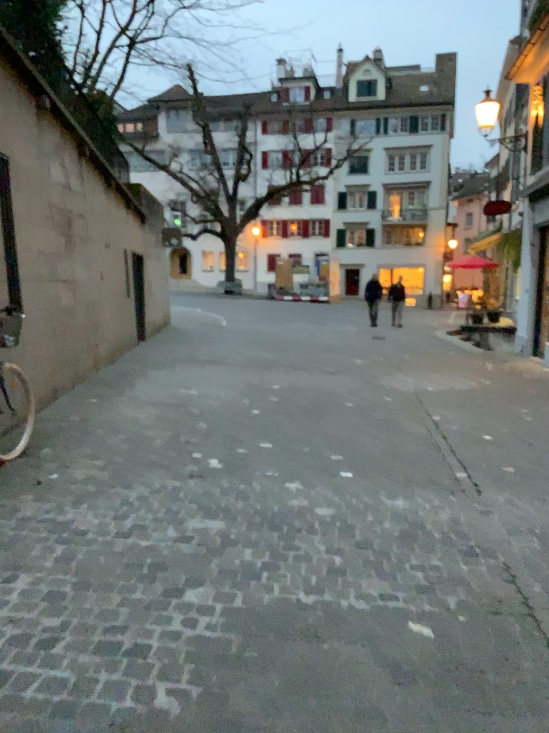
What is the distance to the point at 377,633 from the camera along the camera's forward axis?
2.40 m

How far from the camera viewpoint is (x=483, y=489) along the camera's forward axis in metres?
4.18

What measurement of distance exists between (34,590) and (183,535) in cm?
82

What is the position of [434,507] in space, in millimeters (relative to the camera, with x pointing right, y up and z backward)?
(1009, -927, -3826)

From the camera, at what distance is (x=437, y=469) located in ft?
15.0

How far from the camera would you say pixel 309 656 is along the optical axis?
2238mm

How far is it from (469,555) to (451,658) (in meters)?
0.96

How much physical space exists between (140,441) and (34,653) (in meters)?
2.84

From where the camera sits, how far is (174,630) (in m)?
2.35

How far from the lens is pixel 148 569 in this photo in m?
2.82

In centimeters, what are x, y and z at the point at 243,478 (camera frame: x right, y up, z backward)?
(-21, -82, -421)

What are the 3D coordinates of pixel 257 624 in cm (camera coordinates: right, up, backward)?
(-6, -105, -242)

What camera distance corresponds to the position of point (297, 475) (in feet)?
14.2

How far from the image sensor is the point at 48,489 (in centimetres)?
381

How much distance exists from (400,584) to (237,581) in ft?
2.45

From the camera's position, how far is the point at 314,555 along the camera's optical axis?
307 centimetres
